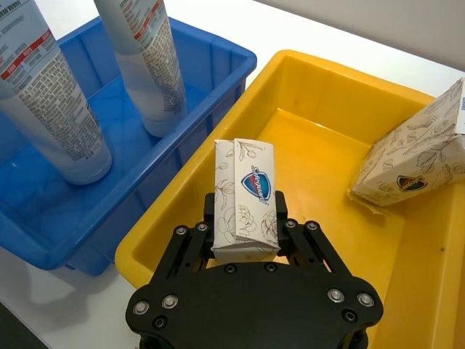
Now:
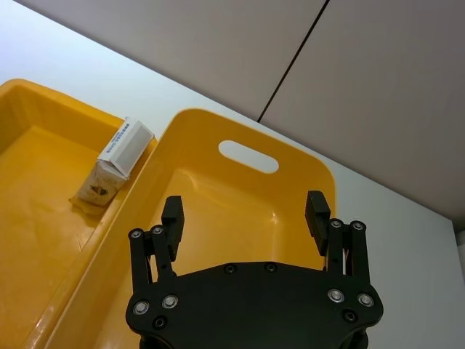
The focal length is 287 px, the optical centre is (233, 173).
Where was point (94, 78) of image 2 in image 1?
[325, 55]
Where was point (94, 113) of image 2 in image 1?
[377, 82]
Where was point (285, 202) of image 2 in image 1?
out of view
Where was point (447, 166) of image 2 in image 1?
out of view
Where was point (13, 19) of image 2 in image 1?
[236, 9]
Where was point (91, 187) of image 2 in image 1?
[401, 176]
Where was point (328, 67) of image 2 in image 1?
out of view
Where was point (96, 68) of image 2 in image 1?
[324, 45]
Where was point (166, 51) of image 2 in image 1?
[414, 11]
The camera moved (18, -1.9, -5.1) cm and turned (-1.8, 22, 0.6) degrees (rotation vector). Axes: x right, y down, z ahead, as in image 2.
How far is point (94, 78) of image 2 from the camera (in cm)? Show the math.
In image 1: (325, 55)
Lens distortion: small
Corrected for the turn = (325, 55) rotated by (1.8, -22, -0.6) degrees = (211, 49)
Shift in x = 211 − 94 = 117 px
Pixels from centre = 211 − 233 = -22 px
Depth = (focal length × move right − pixels from centre × move ahead) / shift = (287 × 18 − (-22) × (-5.1)) / 117 = (5166 − 112.2) / 117 = 5053.8 / 117 = 43.2 cm
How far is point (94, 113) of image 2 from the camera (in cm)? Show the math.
In image 1: (377, 82)
Lens distortion: small
Corrected for the turn = (377, 82) rotated by (1.8, -22, -0.6) degrees = (256, 81)
Shift in x = 256 − 94 = 162 px
Pixels from centre = 256 − 233 = 23 px
Depth = (focal length × move right − pixels from centre × move ahead) / shift = (287 × 18 − 23 × (-5.1)) / 162 = (5166 − (-117.3)) / 162 = 5283.3 / 162 = 32.6 cm
